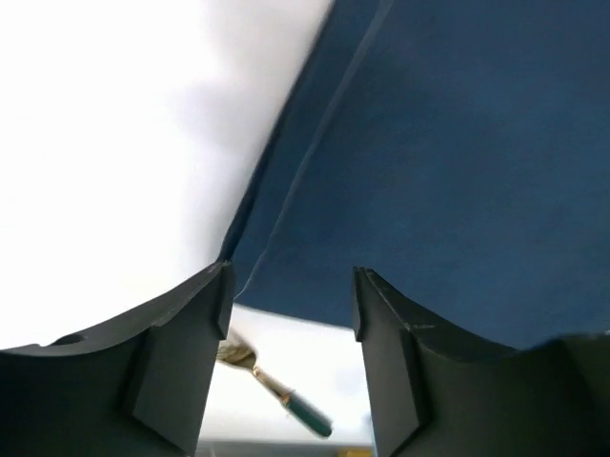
### Where along the depth axis is the spot at pixel column 407, row 27, counting from the camera?
A: 0.492 m B: 0.288 m C: 0.168 m D: 0.098 m
C

### Where along the depth axis is the spot at pixel column 506, row 263, counting from the camera?
A: 0.273 m B: 0.150 m
A

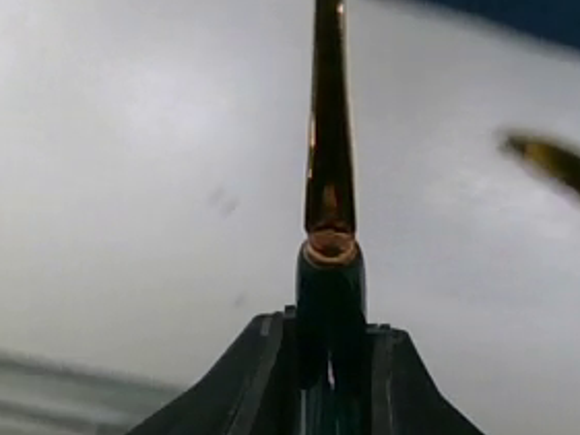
### Where along the depth axis is the spot at pixel column 98, row 128, counting from the camera?
A: 0.479 m B: 1.712 m C: 0.253 m D: 0.905 m
C

### Where along the depth axis is the spot at pixel column 395, row 31, counting from the camera?
A: 0.401 m B: 0.139 m C: 0.236 m
C

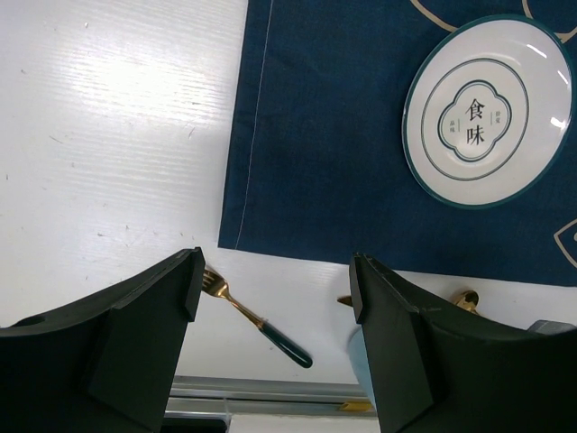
### Where along the depth axis is the spot at pixel column 356, row 123, counting from the camera?
A: 0.163 m B: 0.338 m C: 0.698 m D: 0.079 m
B

### Where along the depth axis is the spot at pixel column 169, row 262, counting from the camera?
A: 0.128 m B: 0.182 m C: 0.090 m
A

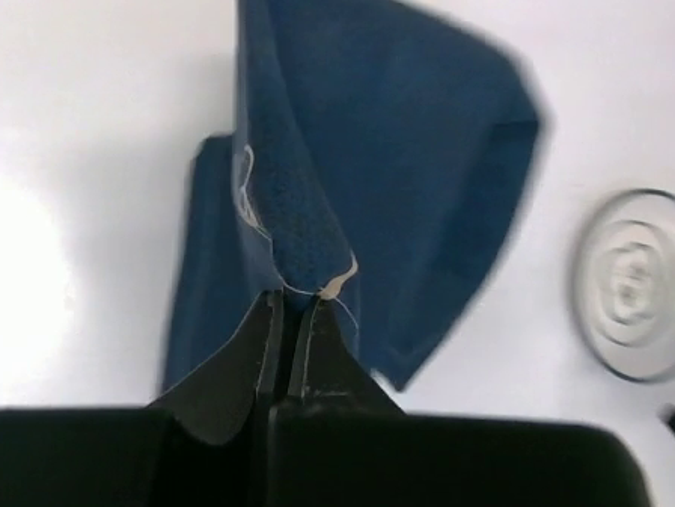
### Where along the depth axis is the spot at pixel column 91, row 362, counting from the camera?
A: 0.385 m B: 0.592 m
A

### Where along the depth axis is the spot at pixel column 579, row 171, counting from the camera?
A: 0.550 m B: 0.205 m C: 0.900 m D: 0.335 m
A

